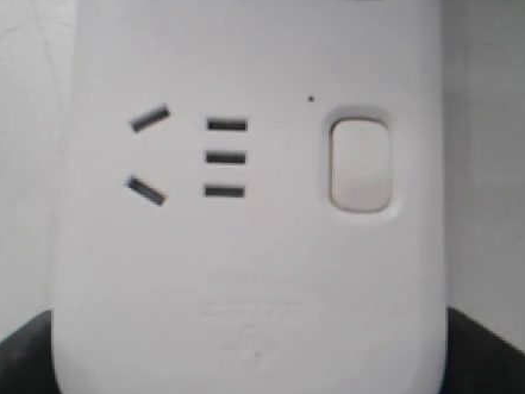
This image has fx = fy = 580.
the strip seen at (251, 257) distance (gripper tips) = 3.1cm
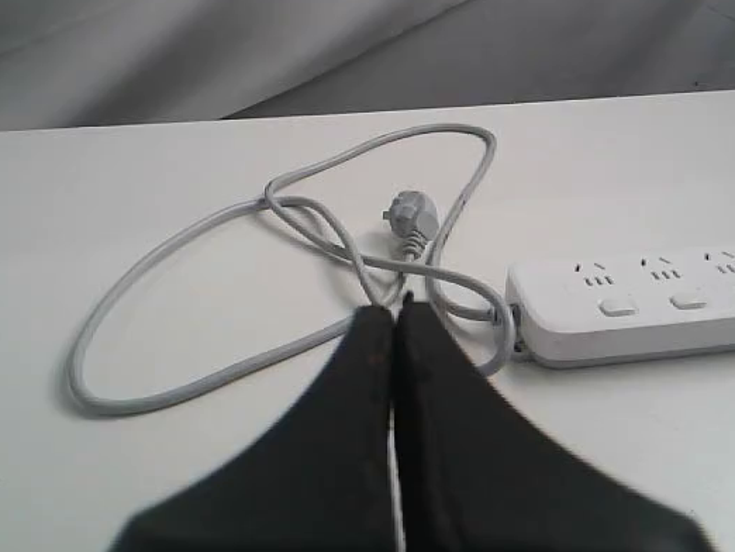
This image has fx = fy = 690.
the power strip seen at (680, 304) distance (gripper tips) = 30.2cm
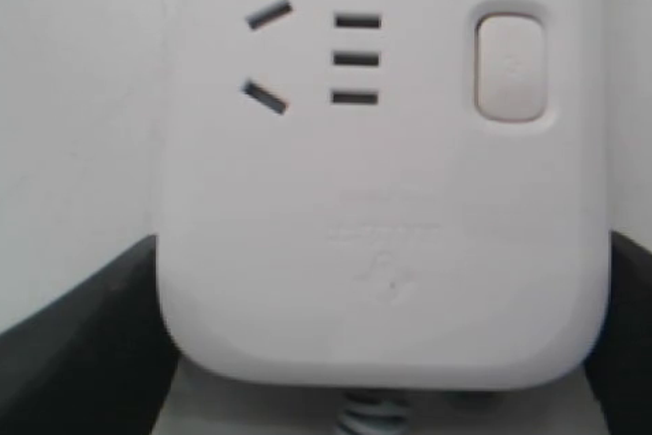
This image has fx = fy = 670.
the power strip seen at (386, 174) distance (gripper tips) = 3.0cm
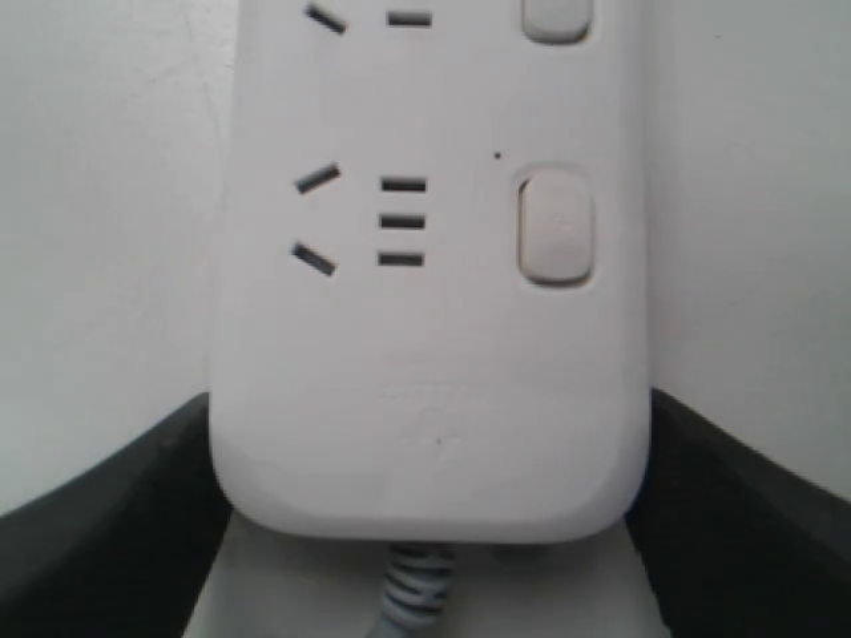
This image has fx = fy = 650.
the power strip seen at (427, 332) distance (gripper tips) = 3.1cm
